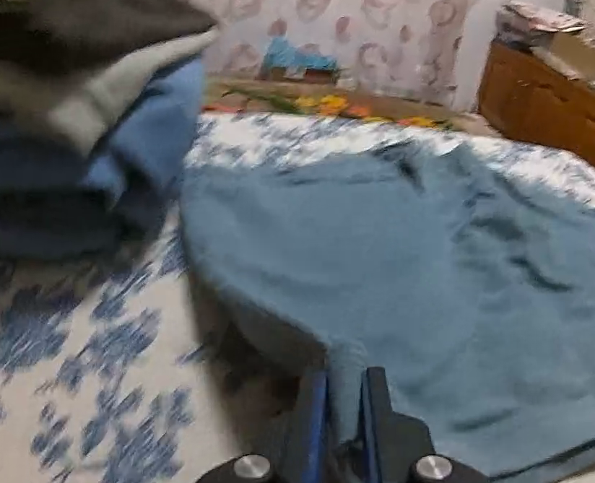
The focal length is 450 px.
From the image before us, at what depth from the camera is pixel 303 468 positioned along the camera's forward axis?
75 mm

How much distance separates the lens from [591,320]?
0.791 ft

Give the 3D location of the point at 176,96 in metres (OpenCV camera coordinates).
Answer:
(-0.072, -0.085, 0.243)

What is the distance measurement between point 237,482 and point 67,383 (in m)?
0.144

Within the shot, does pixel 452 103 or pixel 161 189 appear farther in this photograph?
pixel 452 103

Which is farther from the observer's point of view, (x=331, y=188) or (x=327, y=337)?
(x=331, y=188)

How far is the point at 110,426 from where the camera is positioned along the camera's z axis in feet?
0.533

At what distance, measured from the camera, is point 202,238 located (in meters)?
0.257

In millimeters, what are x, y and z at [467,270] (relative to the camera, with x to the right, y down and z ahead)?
(108, 18, 268)

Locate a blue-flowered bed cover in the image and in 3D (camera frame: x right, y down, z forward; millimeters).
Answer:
(27, 365), at (-132, 56, 178)

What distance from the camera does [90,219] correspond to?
22.6cm

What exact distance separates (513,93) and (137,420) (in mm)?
2250

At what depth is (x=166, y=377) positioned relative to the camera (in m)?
0.188

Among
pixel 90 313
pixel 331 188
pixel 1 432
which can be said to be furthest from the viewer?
pixel 331 188

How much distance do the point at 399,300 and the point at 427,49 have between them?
2145 mm

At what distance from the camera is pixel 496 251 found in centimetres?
28.1

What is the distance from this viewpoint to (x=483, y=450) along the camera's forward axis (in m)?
0.163

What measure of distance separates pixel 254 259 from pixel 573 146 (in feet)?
5.805
